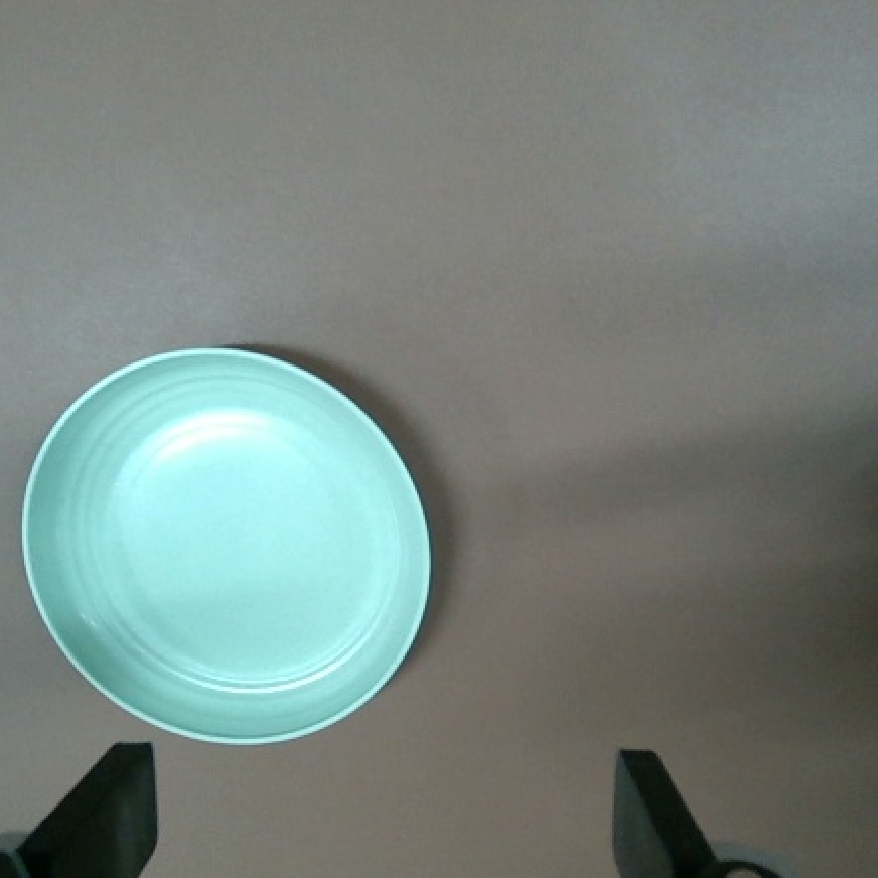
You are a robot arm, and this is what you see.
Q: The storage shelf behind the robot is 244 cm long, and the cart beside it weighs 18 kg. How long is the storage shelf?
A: 244 cm
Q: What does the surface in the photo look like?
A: Plain, smooth, greyish brown
Q: In the wrist camera image, what side-to-side and up-down translation aligns the tool tip with the green plate at 228,546?
A: Left 95mm; up 14mm
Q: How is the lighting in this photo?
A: The lighting is dim and uneven, with soft shadows to the right.
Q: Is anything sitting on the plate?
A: No
Q: camera to the green plate at 228,546 distance pls
A: About 397mm
